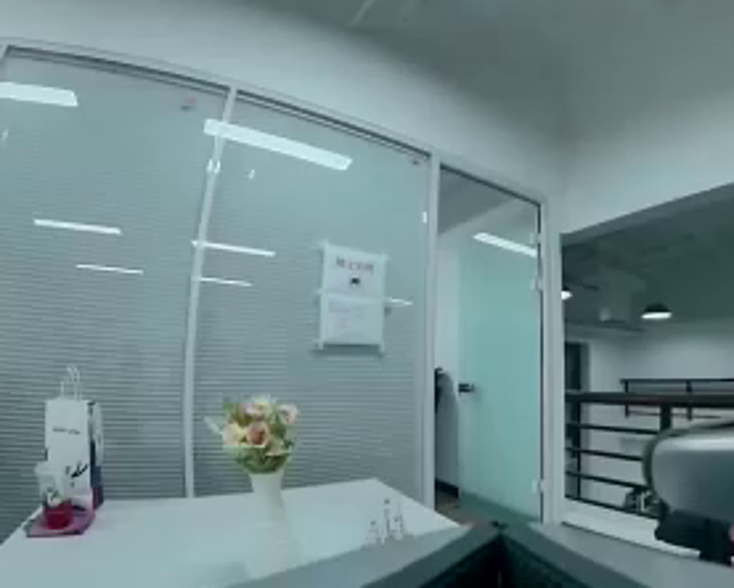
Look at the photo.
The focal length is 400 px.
(1) How much distance separates the camera from pixel x=385, y=189?
Solution: 2.15 m
(2) How much distance separates the camera from pixel x=253, y=120?
Solution: 1.93 m
(3) How much distance separates the camera from the flower vase @ x=266, y=448?
Solution: 0.64 m
(4) How much distance separates the camera from pixel x=369, y=305?
Solution: 2.01 m
(5) How much distance separates the camera from pixel x=401, y=321?
Solution: 2.06 m
(6) How much distance separates the camera from pixel x=369, y=51?
Solution: 2.27 m
(7) Camera distance of pixel x=467, y=470?
Solution: 2.97 m
(8) How much distance lies between pixel x=433, y=162 and pixel x=253, y=120, point to point?
Solution: 1.00 m
